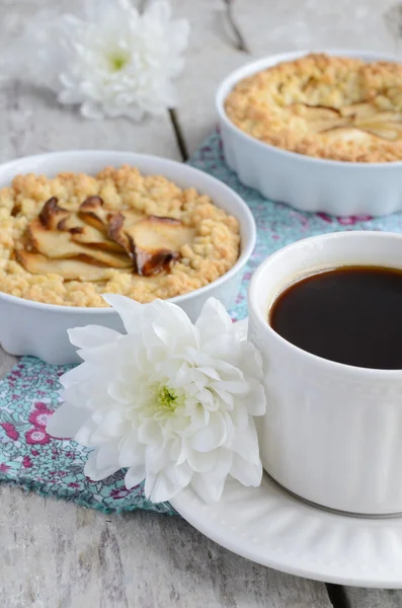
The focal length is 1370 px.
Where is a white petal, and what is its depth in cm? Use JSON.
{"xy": [92, 336], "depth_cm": 51.2}
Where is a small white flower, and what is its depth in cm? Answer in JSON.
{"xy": [165, 400], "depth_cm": 49.6}
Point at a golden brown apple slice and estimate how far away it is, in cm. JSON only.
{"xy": [70, 247], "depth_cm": 65.7}
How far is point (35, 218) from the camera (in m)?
0.686
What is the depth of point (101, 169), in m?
0.737
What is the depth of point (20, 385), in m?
0.603
